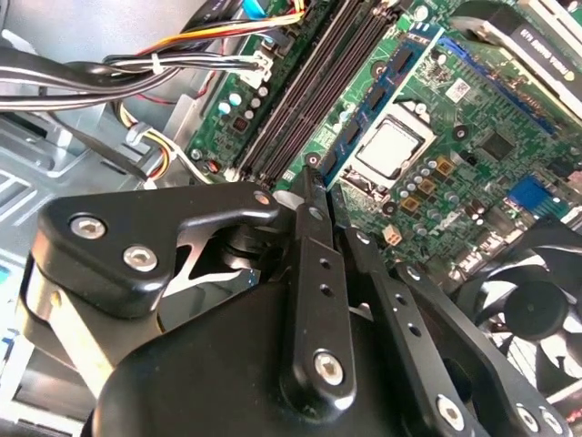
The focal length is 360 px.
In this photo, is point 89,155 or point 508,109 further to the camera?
point 508,109

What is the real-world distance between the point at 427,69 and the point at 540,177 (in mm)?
122

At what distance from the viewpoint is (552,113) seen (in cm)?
19.2

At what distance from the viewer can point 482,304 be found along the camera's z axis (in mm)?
246

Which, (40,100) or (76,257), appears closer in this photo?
(76,257)

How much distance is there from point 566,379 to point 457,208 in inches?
5.47

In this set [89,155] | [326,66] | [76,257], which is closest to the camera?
[76,257]

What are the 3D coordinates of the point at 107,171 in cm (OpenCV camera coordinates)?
(-10.0, -2.4, 19.7)

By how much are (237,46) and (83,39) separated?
0.343ft

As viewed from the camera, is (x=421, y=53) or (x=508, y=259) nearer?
(x=421, y=53)

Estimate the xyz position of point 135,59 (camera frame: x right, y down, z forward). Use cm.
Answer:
(-7.6, -7.7, 17.6)

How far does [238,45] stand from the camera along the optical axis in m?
0.231

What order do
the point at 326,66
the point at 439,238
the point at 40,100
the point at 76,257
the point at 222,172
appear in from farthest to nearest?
1. the point at 439,238
2. the point at 222,172
3. the point at 326,66
4. the point at 40,100
5. the point at 76,257

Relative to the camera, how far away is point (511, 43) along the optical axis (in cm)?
15.9

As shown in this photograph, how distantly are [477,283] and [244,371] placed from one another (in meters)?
0.236

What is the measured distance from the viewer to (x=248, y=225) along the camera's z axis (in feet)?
0.367

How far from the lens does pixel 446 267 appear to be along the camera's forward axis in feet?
1.034

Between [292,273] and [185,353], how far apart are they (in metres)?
0.036

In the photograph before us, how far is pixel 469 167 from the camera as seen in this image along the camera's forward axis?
26.6 cm

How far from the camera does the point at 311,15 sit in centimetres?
20.9

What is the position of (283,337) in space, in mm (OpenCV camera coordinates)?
(-1, 26, 77)

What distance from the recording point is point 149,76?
0.610 feet

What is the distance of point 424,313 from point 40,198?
0.168 m
